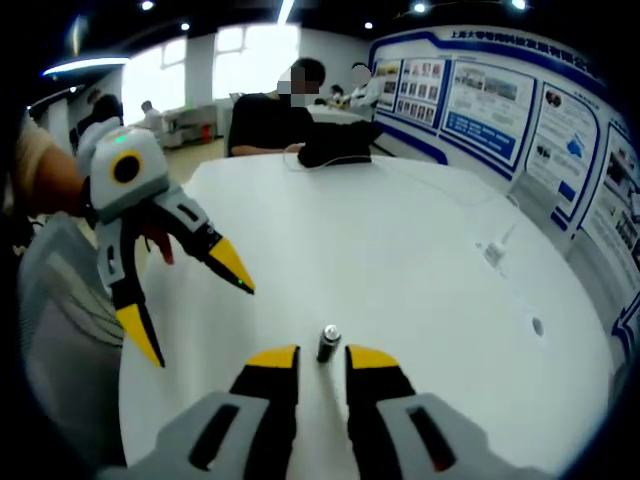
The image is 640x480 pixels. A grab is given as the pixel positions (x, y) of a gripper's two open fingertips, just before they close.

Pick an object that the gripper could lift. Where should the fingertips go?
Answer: [[309, 357], [343, 339]]

